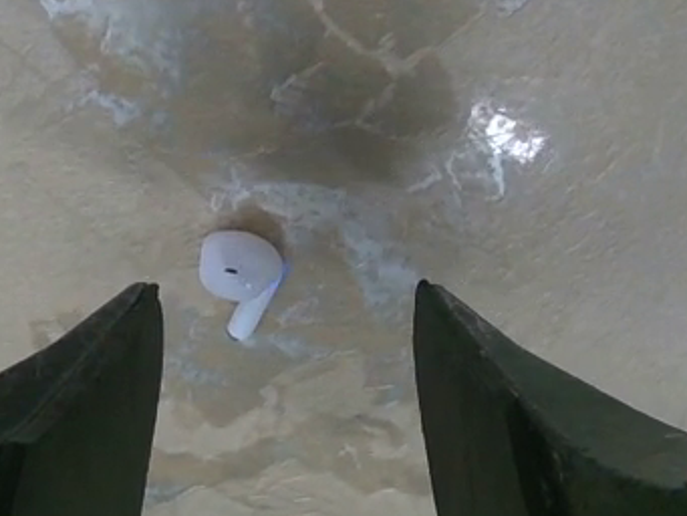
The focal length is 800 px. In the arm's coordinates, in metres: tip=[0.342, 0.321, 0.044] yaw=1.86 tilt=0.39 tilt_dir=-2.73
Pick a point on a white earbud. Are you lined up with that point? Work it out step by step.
White earbud: pixel (240, 271)
Spot straight below the gripper: (294, 219)
Gap right in the image ~ -0.013 m
Gap up in the image ~ -0.014 m
Image right, in the arm's axes = (cos(yaw), sin(yaw)) = (cos(1.86), sin(1.86)) = (-0.285, 0.958)
Image up, in the arm's axes = (-sin(yaw), cos(yaw)) = (-0.958, -0.285)
Move = gap right * image right + gap up * image up = -0.013 * (-0.285, 0.958) + (-0.014) * (-0.958, -0.285) = (0.017, -0.008) m
Goal = tip + move = (0.342, 0.321) + (0.017, -0.008) = (0.359, 0.313) m
Length of the move = sqrt(0.017**2 + (-0.008)**2) = 0.019 m
Lined up (within 0.02 m)? 0.019 < 0.02, so yes
